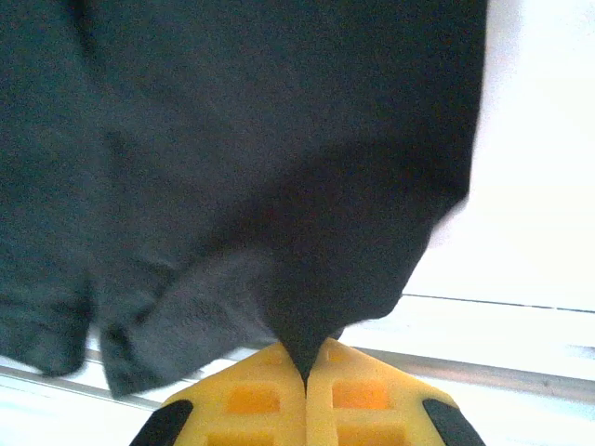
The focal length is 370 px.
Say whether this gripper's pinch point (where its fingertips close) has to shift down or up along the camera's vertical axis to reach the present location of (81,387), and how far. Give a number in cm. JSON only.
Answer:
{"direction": "down", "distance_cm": 6.1}

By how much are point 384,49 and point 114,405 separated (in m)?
0.231

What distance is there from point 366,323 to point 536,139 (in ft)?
0.265

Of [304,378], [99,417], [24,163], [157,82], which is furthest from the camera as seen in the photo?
[99,417]

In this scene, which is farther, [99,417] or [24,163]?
[99,417]

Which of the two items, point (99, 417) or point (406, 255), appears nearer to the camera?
point (406, 255)

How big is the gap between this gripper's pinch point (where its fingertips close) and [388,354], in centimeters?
5.7

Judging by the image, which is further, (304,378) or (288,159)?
(288,159)

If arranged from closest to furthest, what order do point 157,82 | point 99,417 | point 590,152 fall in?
1. point 590,152
2. point 157,82
3. point 99,417

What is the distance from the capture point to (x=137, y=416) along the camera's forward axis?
0.210 meters

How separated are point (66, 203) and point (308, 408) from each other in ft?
0.458

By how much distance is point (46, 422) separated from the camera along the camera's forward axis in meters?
0.248

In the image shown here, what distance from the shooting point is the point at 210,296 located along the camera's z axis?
0.477 ft

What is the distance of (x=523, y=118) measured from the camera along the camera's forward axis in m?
0.095

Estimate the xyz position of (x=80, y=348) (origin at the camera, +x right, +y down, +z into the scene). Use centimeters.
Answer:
(-11.4, 6.4, 19.2)

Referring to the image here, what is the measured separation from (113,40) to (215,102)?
38 millimetres

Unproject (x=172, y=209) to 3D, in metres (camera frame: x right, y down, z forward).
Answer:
(-0.047, -0.007, 0.138)

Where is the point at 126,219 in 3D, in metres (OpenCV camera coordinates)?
(-0.068, -0.003, 0.146)

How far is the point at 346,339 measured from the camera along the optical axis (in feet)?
0.469

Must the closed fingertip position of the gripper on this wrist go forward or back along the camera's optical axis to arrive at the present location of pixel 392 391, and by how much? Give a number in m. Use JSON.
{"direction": "back", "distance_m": 0.027}

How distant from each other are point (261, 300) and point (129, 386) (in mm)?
94

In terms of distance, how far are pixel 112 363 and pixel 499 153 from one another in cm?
18.2

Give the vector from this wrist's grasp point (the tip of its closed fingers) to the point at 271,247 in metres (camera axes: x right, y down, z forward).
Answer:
(-0.011, -0.027, 0.036)

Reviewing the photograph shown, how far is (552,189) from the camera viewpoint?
10.0 centimetres

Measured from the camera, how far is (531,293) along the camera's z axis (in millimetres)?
113

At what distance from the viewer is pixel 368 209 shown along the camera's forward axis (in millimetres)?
115

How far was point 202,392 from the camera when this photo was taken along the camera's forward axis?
0.066 meters
